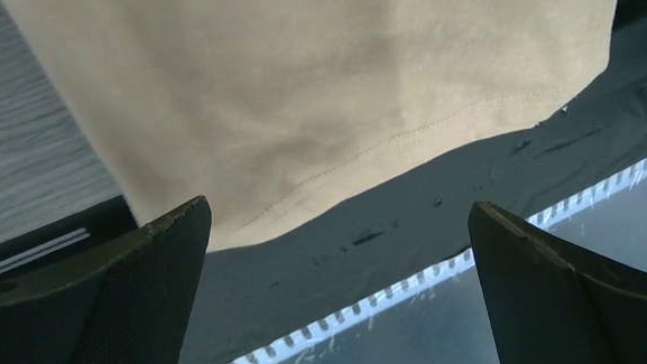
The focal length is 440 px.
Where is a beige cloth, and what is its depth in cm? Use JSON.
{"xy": [266, 49], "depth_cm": 16.5}
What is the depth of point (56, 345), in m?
0.07
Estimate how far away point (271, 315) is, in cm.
23.7
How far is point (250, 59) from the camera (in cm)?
16.5
